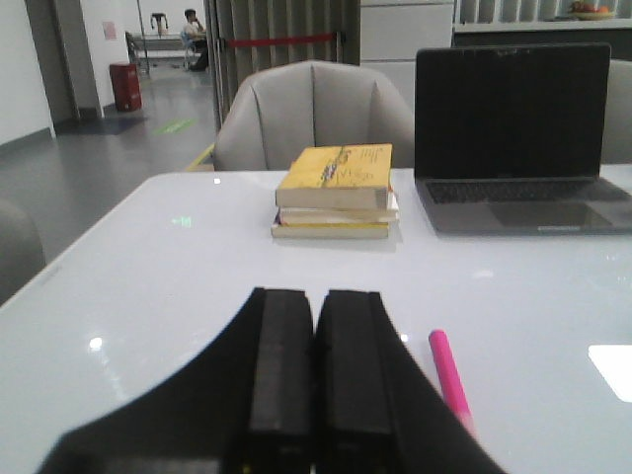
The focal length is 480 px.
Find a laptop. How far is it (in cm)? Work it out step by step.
Pixel: (510, 116)
Edge pixels: (415, 140), (601, 138)
Size in the image = sqrt((601 - 415)^2 + (140 - 138)^2) = 186 px
Real size ≈ 29.5 cm
Depth = focal length * real size / size in the image = 480 * 29.5 / 186 = 76.1 cm
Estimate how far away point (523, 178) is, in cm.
79.9
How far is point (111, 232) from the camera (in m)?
0.671
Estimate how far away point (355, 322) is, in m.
0.100
